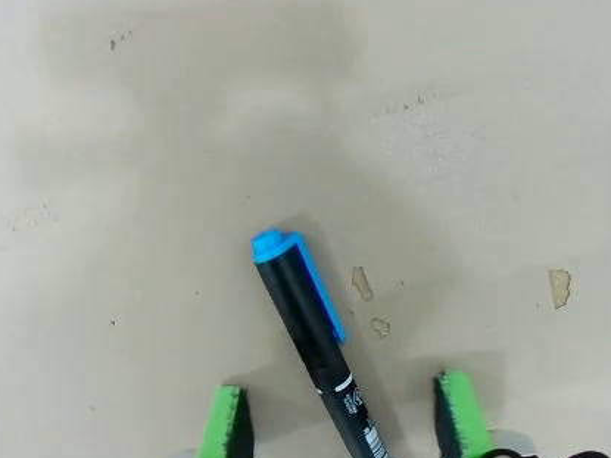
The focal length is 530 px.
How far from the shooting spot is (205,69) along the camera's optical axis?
0.415 ft

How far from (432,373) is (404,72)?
8.4cm

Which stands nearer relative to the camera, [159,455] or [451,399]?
[451,399]

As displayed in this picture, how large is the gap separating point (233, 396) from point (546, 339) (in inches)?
3.62

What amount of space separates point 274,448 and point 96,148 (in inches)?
4.00

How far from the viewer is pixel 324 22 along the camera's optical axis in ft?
0.41

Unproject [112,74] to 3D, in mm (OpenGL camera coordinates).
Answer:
(-49, 40, -126)

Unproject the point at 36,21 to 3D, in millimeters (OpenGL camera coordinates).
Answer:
(-71, 56, -123)

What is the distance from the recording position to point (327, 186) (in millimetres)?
134

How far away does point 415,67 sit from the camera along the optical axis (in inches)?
4.95

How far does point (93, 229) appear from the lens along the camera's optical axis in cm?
13.7

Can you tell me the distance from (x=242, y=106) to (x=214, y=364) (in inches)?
2.81

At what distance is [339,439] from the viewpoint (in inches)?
6.01

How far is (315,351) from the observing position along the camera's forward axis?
135 mm

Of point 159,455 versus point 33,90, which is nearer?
point 33,90

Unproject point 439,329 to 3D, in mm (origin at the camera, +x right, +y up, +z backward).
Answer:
(37, -28, -143)

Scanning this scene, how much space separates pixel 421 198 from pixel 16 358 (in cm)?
13.0

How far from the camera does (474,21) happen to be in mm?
122

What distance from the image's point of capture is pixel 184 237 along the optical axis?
13.7cm

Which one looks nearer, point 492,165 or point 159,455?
point 492,165

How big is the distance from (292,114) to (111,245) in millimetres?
59
